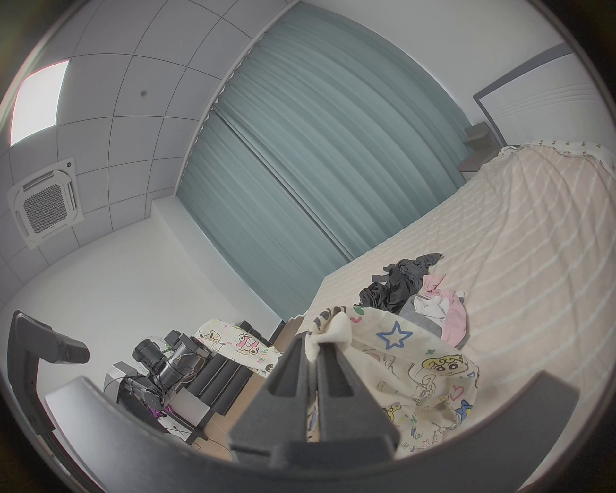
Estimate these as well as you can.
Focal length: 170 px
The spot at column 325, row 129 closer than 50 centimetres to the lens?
No.
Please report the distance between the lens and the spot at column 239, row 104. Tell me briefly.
Roughly 143 centimetres from the viewpoint.
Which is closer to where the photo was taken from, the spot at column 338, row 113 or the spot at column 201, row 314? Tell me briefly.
It's the spot at column 338, row 113.
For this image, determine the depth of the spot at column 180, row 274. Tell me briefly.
Somewhere near 211 centimetres.
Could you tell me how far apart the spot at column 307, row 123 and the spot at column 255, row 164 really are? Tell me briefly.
About 71 centimetres.
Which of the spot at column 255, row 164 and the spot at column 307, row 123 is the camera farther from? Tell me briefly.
That's the spot at column 255, row 164.
